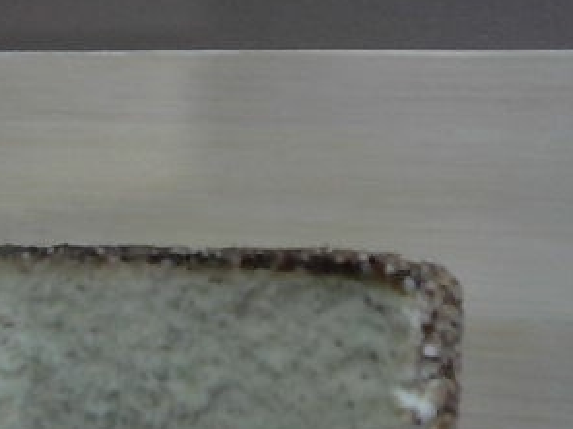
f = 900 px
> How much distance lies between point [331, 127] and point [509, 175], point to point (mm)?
Estimated: 38 millimeters.
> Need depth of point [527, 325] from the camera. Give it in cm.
It's roughly 18.2 centimeters from the lens.
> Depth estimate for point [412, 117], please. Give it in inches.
It's about 7.4 inches away.
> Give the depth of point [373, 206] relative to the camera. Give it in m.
Depth: 0.187 meters.
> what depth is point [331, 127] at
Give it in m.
It's roughly 0.189 meters from the lens.
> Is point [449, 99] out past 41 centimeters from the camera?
No.
